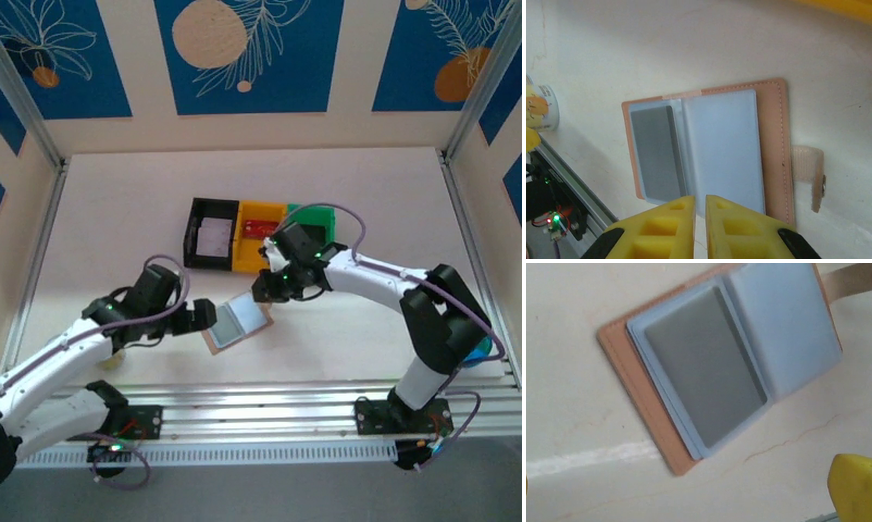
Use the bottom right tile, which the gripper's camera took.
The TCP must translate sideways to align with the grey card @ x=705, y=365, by 1.8 centimetres to the right.
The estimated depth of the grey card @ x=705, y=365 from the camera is 18.1 centimetres.
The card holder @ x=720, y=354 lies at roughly 18.4 centimetres from the camera.
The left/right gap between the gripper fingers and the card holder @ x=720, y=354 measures 2.8 centimetres to the right.
